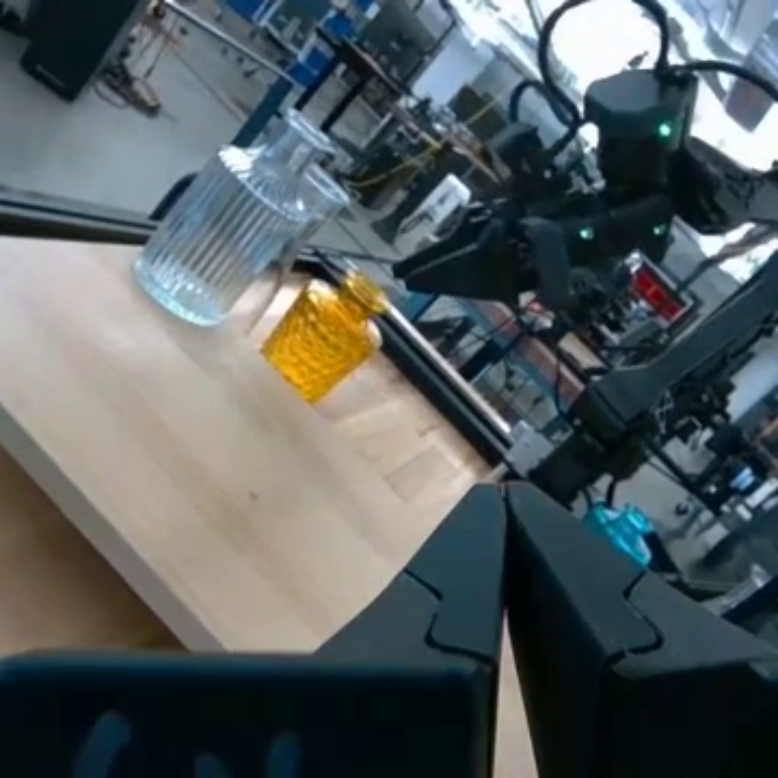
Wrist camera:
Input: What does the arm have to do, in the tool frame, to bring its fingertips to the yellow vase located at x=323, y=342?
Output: 0.103 meters to the left, then 0.086 meters down, then 0.407 meters forward.
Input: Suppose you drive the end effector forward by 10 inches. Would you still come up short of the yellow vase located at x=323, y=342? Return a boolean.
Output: True
